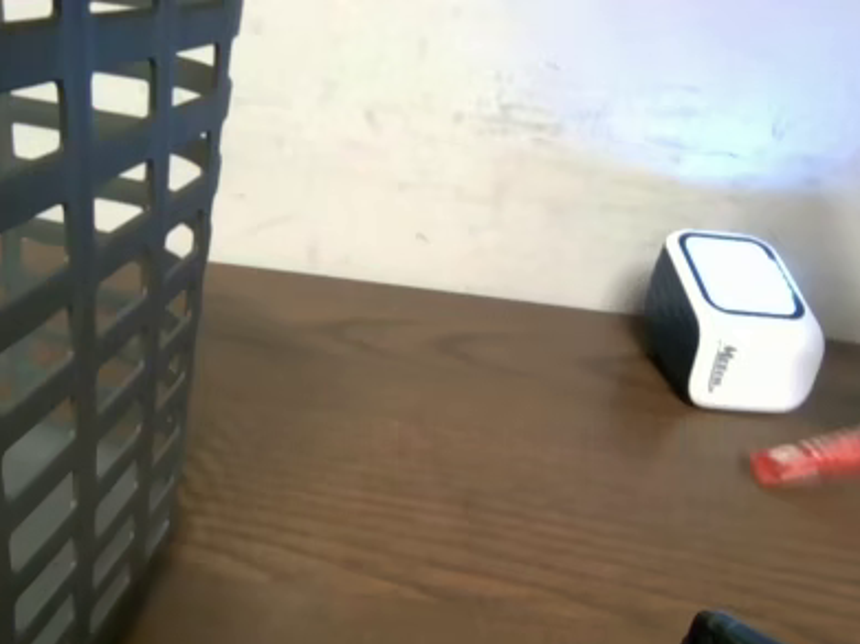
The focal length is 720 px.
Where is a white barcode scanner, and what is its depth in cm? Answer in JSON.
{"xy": [731, 322], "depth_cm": 45.4}
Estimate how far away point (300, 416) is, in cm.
43.3
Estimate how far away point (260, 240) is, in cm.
61.5
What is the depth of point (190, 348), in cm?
25.5
